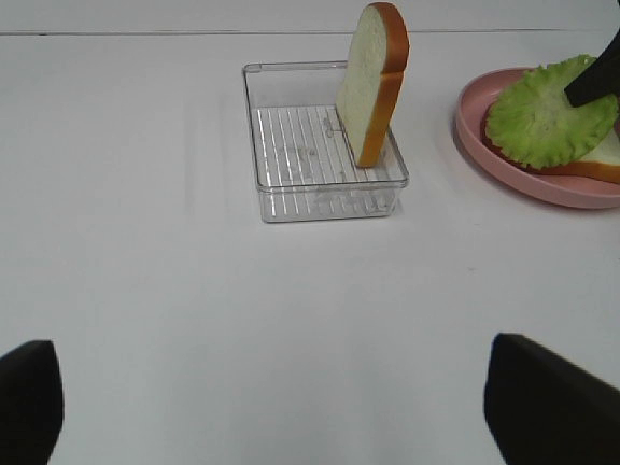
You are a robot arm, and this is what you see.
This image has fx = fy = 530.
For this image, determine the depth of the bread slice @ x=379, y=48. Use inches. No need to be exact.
about 18 inches
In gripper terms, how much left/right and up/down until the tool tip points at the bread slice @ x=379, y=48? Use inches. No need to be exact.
right by 4 inches and up by 2 inches
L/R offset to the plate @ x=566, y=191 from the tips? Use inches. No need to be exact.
right by 11 inches
